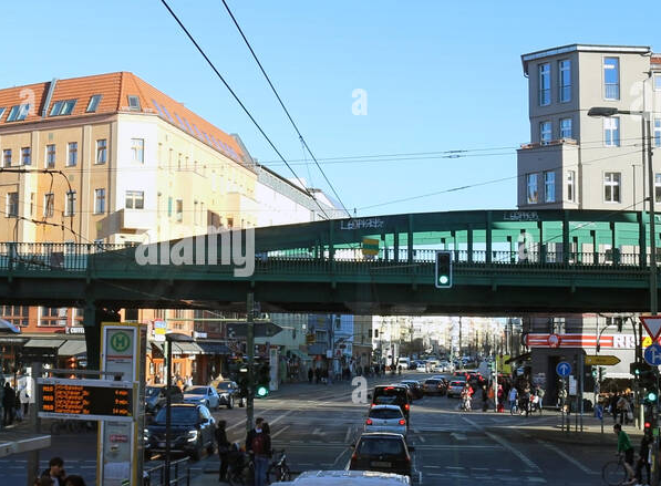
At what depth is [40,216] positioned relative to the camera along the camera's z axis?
74607 mm

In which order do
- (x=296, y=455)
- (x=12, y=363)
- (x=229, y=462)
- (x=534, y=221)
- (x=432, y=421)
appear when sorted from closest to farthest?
(x=229, y=462) → (x=296, y=455) → (x=534, y=221) → (x=432, y=421) → (x=12, y=363)

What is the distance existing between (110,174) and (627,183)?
117 ft

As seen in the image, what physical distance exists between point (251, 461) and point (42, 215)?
5289 centimetres

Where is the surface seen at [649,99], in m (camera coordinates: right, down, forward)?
(21.35, -9.67, 76.20)

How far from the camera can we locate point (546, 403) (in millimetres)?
75514

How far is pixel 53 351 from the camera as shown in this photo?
200ft

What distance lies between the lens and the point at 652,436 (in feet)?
103

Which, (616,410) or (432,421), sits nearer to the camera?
(616,410)

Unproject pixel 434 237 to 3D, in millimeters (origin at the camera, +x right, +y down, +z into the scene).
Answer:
(4354, -211, 46445)

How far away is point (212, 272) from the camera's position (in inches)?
1808

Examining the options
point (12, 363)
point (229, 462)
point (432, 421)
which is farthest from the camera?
point (12, 363)

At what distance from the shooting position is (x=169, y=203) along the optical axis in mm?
78756

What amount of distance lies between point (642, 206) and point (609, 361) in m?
27.6

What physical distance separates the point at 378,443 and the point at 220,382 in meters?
49.9

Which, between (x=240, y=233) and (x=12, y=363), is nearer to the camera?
(x=240, y=233)

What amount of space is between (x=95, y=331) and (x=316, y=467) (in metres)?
18.2

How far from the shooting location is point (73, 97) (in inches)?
3069

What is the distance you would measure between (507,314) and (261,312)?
1288 cm

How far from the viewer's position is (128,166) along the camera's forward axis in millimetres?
74306

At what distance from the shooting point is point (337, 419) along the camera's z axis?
194 ft

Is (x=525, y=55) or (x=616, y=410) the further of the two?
(x=525, y=55)

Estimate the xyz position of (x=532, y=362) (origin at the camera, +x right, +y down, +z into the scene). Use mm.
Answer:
(14470, 8747, 79518)
